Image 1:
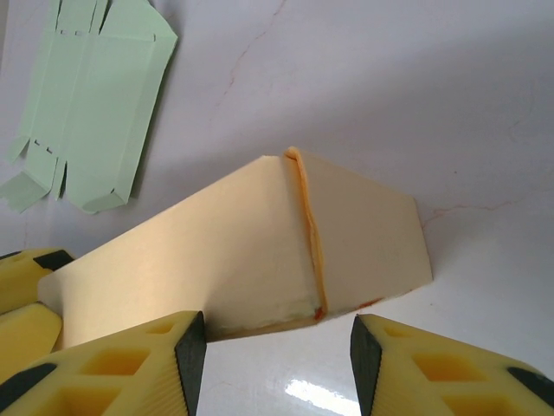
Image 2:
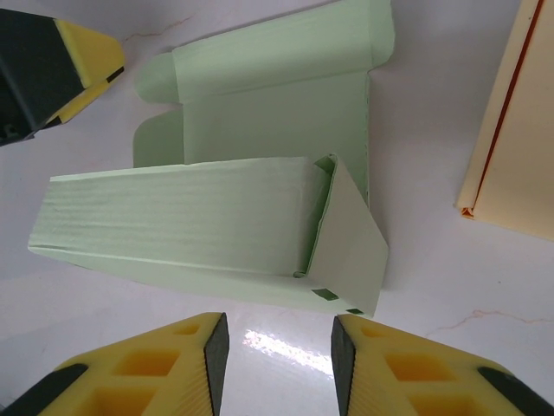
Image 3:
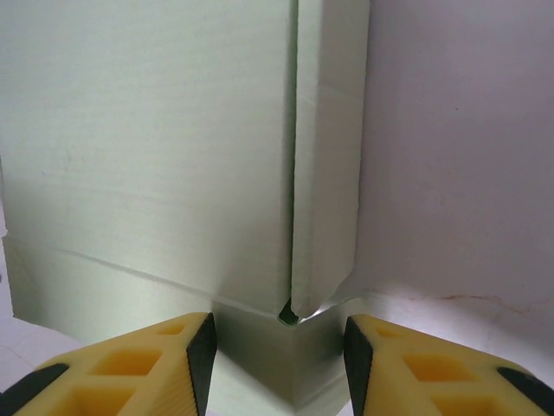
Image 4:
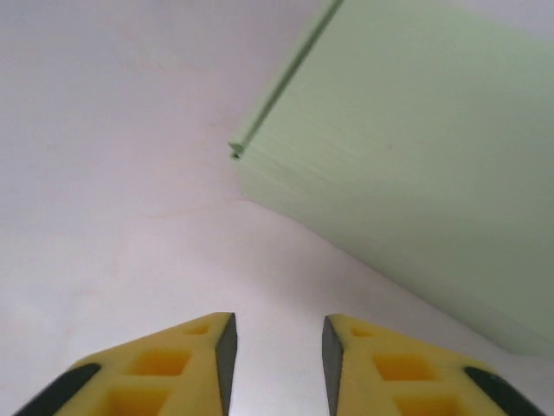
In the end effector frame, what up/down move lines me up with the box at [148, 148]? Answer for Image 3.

Measured in the wrist cam image, the box at [148, 148]'s vertical distance from the end effector's aim line is 1.7 in up.

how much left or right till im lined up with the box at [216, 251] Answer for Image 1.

Centering the tool tip on the box at [216, 251] calls for a sideways translation of 0.7 in left.

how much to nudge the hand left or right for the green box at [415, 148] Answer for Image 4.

The side-to-side move that centers the gripper on the green box at [415, 148] is 2.1 in right.

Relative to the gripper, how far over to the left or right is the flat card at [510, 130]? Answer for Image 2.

With respect to the gripper tips, the lateral displacement of the flat card at [510, 130] is 3.5 in right.

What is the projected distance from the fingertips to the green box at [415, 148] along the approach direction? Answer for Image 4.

The axial distance from the jaws to the green box at [415, 148] is 2.4 in.

